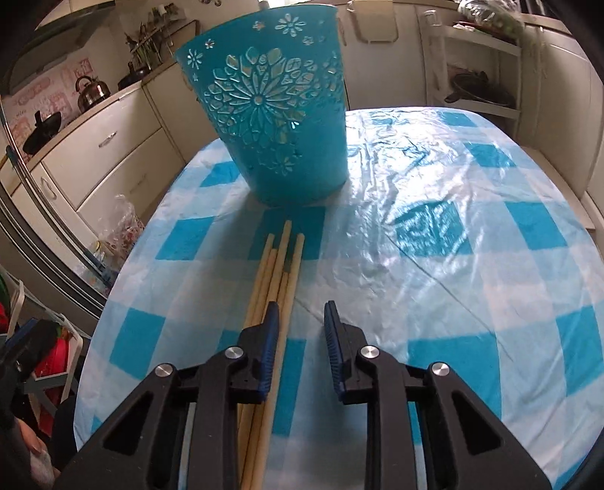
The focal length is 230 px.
Which lies at a shorter distance from the camera: the spot at pixel (148, 150) or the spot at pixel (307, 234)? The spot at pixel (307, 234).
Tell me the depth offset from the spot at pixel (341, 291) to the spot at pixel (347, 179). 7.1 cm.
Who is nearer to the camera, the spot at pixel (168, 126) or the spot at pixel (189, 265)? The spot at pixel (189, 265).
